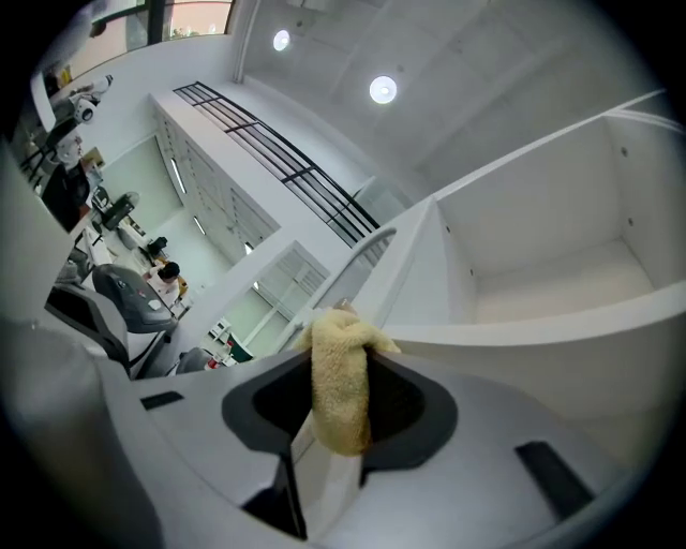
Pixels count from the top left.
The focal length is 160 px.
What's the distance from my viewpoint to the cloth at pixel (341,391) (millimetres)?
That's 83 mm.
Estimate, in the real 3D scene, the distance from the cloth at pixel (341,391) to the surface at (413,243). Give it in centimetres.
roughly 19.1 cm
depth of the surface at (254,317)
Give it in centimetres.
Approximately 553.2 cm.
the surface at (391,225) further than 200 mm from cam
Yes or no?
Yes.
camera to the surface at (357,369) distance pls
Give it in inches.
Close to 3.5 in.
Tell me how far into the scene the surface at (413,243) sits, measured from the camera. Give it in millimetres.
The depth is 208 mm.
